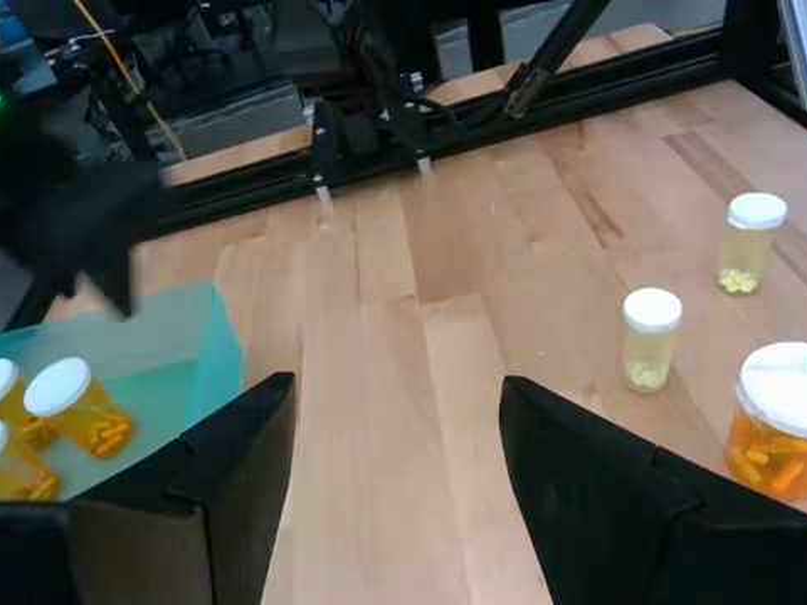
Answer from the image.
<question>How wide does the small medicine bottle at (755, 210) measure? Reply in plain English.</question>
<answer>The physical width of the small medicine bottle at (755, 210) comes out to 1 inch.</answer>
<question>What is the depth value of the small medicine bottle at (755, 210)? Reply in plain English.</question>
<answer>From the lens, the small medicine bottle at (755, 210) is about 12 inches away.</answer>
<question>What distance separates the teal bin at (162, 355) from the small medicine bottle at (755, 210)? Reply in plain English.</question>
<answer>The vector from the teal bin at (162, 355) to the small medicine bottle at (755, 210) has a length of 16 inches.</answer>
